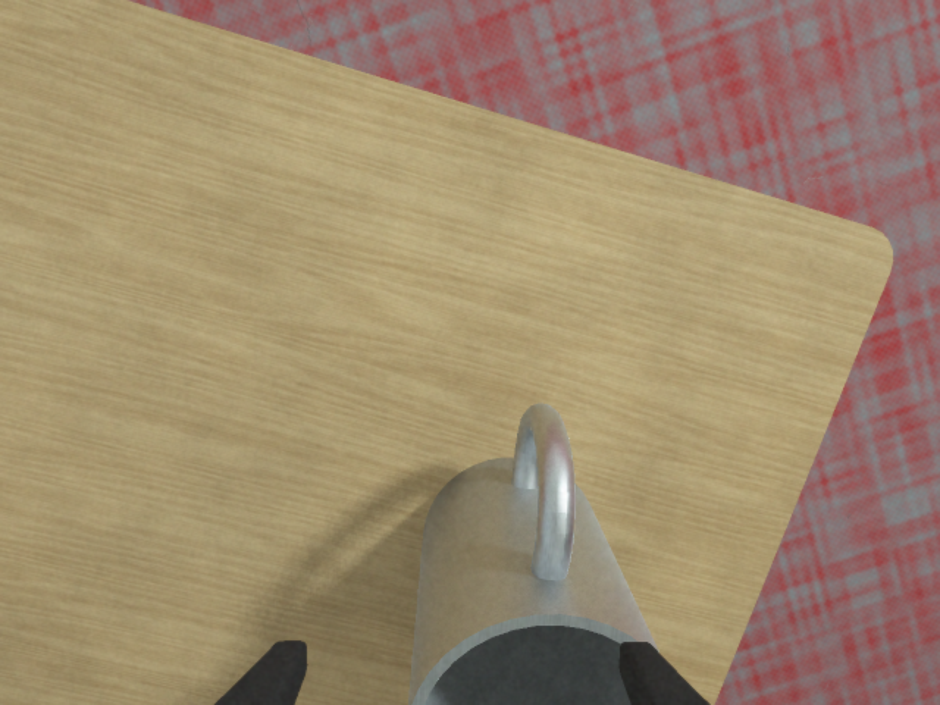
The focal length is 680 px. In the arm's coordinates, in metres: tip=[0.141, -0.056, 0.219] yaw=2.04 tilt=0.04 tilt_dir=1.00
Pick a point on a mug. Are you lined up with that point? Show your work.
Mug: at (519, 589)
Where the gripper would land: (456, 390)
Offset right in the picture ≈ 0.016 m
Offset up in the picture ≈ -0.027 m
Picture right, in the arm's axes = (cos(yaw), sin(yaw)) = (cos(2.04), sin(2.04)) = (-0.452, 0.892)
Picture up, in the arm's axes = (-sin(yaw), cos(yaw)) = (-0.892, -0.452)
Move = offset right × picture right + offset up × picture up = 0.016 × (-0.452, 0.892) + (-0.027) × (-0.892, -0.452) = (0.017, 0.026) m
Goal = tip + move = (0.141, -0.056) + (0.017, 0.026) = (0.158, -0.030) m
Distance to move = √(0.017² + 0.026²) = 0.031 m
Lined up (within 0.02 m)? 0.031 ≥ 0.02, so no
